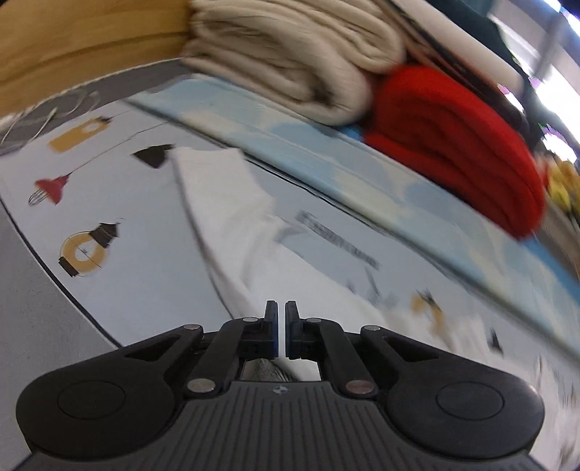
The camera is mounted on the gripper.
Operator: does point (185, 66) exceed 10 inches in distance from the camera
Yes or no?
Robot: Yes
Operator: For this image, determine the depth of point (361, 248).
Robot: ~15.0 inches
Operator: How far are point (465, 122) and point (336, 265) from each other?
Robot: ~18.2 inches
